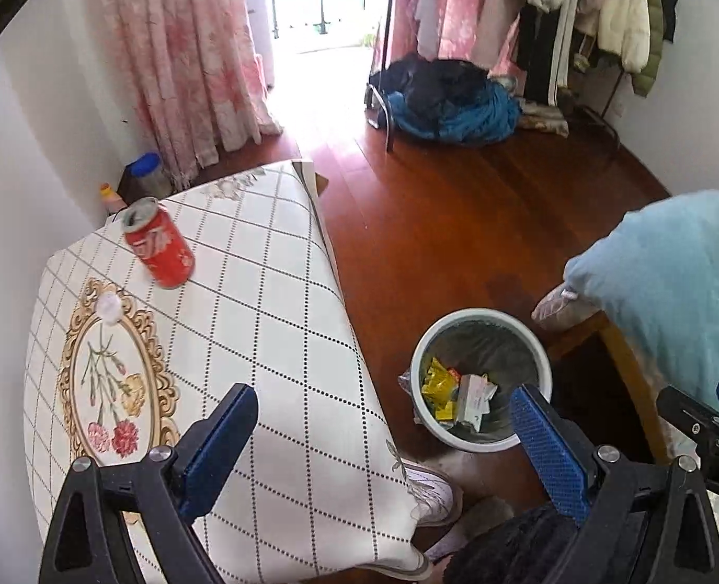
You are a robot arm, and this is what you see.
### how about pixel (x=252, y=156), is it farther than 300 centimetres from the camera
No

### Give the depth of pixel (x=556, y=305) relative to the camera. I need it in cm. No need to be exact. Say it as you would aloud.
Fifty-three centimetres

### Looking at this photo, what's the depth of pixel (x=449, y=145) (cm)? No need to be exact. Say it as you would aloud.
One hundred twenty-five centimetres

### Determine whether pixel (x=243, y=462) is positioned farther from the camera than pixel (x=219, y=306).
No

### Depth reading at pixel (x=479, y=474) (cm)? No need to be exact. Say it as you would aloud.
Sixty-three centimetres

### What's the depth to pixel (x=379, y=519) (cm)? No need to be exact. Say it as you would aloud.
Twenty-four centimetres

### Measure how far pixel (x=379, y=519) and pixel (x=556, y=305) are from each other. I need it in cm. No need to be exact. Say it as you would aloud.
Forty-nine centimetres

